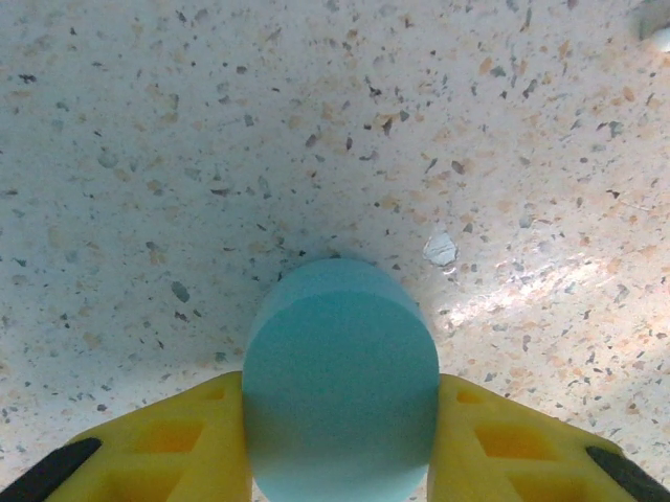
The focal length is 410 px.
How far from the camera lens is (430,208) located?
0.312ft

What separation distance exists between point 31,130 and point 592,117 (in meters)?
0.121

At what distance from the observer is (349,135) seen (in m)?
0.089

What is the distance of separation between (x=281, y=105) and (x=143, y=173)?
3.3cm

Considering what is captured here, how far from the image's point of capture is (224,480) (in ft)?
0.217

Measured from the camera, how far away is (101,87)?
82 mm

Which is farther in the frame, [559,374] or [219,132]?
[559,374]

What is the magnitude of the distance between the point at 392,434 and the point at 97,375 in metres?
0.076

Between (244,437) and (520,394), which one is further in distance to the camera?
(520,394)

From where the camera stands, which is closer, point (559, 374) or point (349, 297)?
point (349, 297)

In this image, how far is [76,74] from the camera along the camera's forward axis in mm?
81

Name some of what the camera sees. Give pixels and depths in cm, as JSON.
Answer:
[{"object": "teal pebble-shaped case", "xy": [340, 357], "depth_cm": 7.9}]

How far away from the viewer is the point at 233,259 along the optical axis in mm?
96

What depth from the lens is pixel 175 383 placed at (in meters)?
0.106

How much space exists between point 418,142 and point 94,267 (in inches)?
3.14

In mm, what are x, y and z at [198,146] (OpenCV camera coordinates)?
(-29, -22, 87)

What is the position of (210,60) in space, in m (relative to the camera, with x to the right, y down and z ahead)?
(-0.025, -0.039, 0.082)

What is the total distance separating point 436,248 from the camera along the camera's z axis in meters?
0.098
